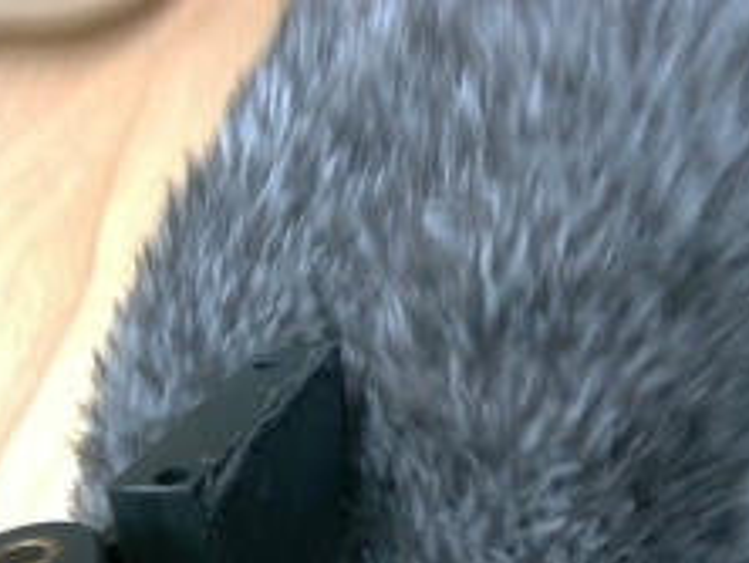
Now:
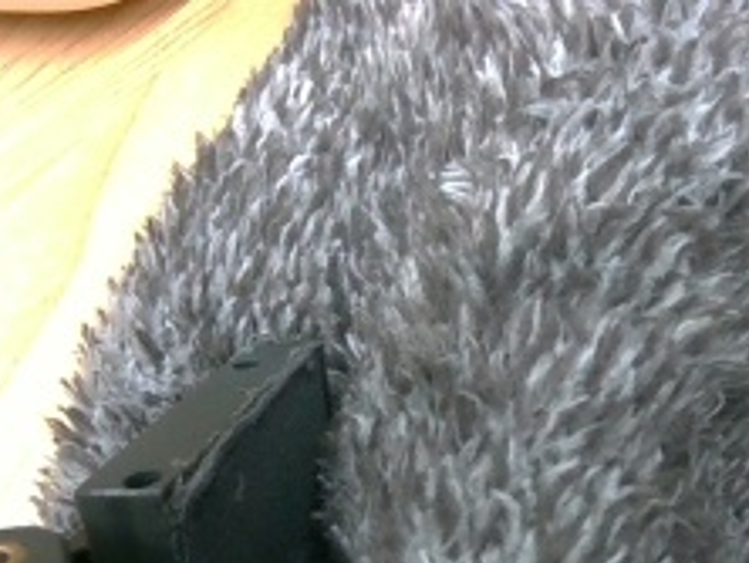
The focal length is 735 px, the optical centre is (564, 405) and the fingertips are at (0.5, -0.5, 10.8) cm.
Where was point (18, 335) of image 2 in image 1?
[37, 360]
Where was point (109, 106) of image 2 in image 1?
[106, 115]
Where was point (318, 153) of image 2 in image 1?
[295, 158]
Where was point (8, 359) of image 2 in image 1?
[29, 382]
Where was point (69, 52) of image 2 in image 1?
[64, 59]
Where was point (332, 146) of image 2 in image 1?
[308, 149]
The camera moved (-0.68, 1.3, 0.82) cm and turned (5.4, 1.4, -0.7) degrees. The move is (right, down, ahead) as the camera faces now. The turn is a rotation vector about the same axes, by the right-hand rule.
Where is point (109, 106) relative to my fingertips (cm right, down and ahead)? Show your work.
Same point in image 1: (106, 115)
Lens distortion: small
With the camera's turn undone = (106, 115) rotated by (-5.4, -1.4, 0.7) degrees = (99, 183)
Parallax in y = 183 − 106 = 77 px
Pixels from centre = 183 − 405 = -222 px
Depth = (focal length × move down − pixels from centre × move ahead) / parallax = (735 × 1.3 − (-222) × 0.82) / 77 = (955.5 − (-182.04)) / 77 = 1137.54 / 77 = 14.8 cm
Right of the camera ≈ -9.3 cm
Down from the camera ≈ -6.1 cm
Offset = (right, down, depth) − fingertips = (-9.3, -6.1, 14.8) − (0.5, -0.5, 10.8) = (-9.8, -5.6, 4.0) cm
Would the fingertips close on that exact spot? no
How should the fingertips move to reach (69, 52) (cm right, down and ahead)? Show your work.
Same point in image 1: (64, 59)
Lens distortion: small
With the camera's turn undone = (64, 59) rotated by (-5.4, -1.4, 0.7) degrees = (61, 129)
Parallax in y = 129 − 52 = 77 px
Pixels from centre = 129 − 405 = -276 px
Depth = (focal length × move down − pixels from centre × move ahead) / parallax = (735 × 1.3 − (-276) × 0.82) / 77 = (955.5 − (-226.32)) / 77 = 1181.82 / 77 = 15.3 cm
Right of the camera = (x − centre x) × depth / focal length = (69 − 564) × 15.3 / 735 = -10.3 cm
Down from the camera = (y − centre y) × depth / focal length = (52 − 405) × 15.3 / 735 = -7.3 cm
Offset = (right, down, depth) − fingertips = (-10.3, -7.3, 15.3) − (0.5, -0.5, 10.8) = (-10.8, -6.8, 4.5) cm
Would the fingertips close on that exact spot? no
